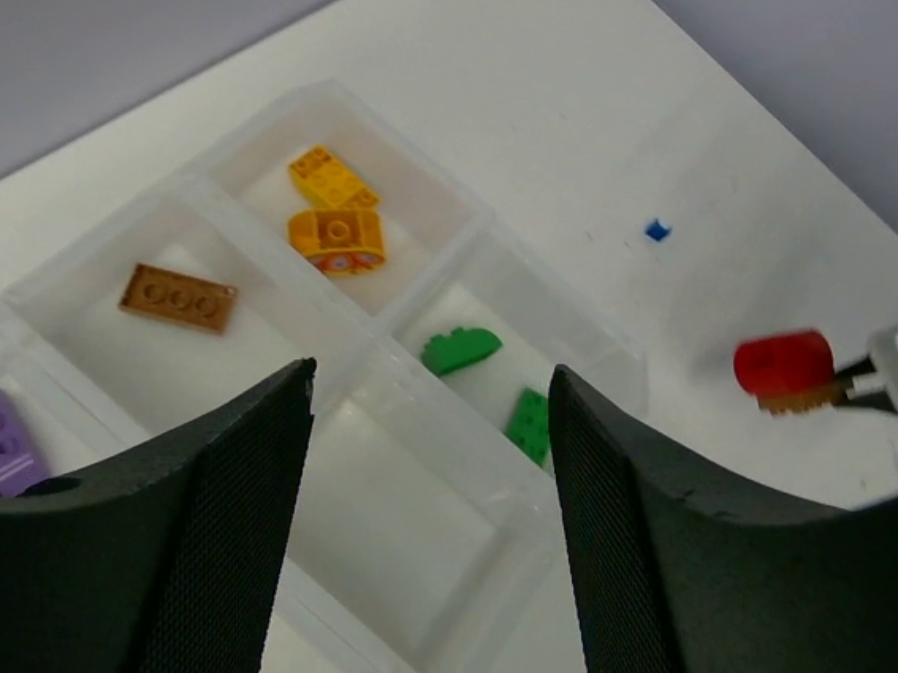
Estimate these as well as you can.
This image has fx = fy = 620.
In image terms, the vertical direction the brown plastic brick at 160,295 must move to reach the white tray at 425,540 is down.
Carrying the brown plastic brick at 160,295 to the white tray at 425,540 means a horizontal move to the right in the frame.
